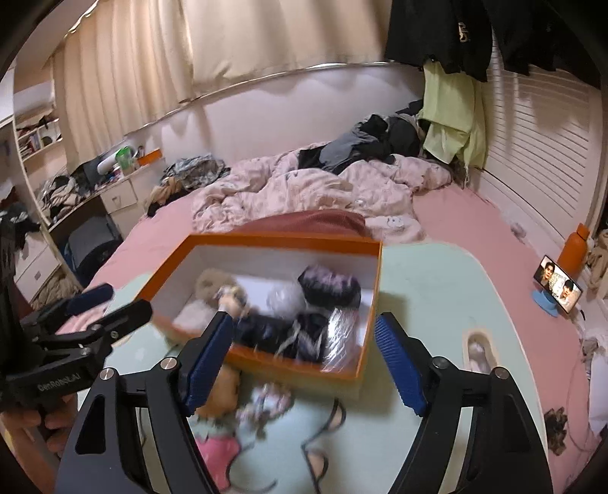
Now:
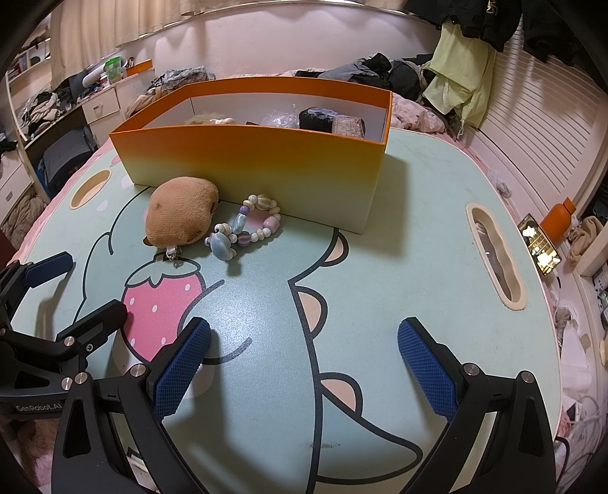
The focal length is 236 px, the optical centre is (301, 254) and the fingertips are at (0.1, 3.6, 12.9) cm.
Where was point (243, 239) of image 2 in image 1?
[264, 417]
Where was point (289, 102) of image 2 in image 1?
[288, 259]
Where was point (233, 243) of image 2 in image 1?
[257, 419]
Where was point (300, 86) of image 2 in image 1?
[297, 243]
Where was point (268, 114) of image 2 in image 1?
[272, 282]
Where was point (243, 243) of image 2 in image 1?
[264, 418]
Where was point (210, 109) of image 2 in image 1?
[218, 262]
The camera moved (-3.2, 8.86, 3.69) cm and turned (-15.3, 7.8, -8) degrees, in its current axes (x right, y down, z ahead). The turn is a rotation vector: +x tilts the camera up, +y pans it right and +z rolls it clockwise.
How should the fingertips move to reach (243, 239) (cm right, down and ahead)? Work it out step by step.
Same point in image 1: (264, 417)
Lens distortion: too large to triangulate
Estimated depth: about 14.0 cm
Right of the camera = (x - centre x) * depth / focal length = (243 - 301) * 14.0 / 236 = -3.4 cm
Down from the camera = (y - centre y) * depth / focal length = (239 - 254) * 14.0 / 236 = -0.9 cm
From the fingertips = (right, down, depth) - fingertips = (-3.4, -0.9, 14.0) - (0.1, 3.6, 12.9) = (-3.5, -4.5, 1.1) cm
Would the fingertips close on that exact spot? no
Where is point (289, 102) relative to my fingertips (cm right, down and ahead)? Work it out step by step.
Same point in image 1: (288, 259)
Lens distortion: too large to triangulate
Estimated depth: about 20.3 cm
Right of the camera: about -1.1 cm
Down from the camera: about -15.5 cm
From the fingertips = (right, down, depth) - fingertips = (-1.1, -15.5, 20.3) - (0.1, 3.6, 12.9) = (-1.2, -19.1, 7.4) cm
Would the fingertips close on that exact spot? no
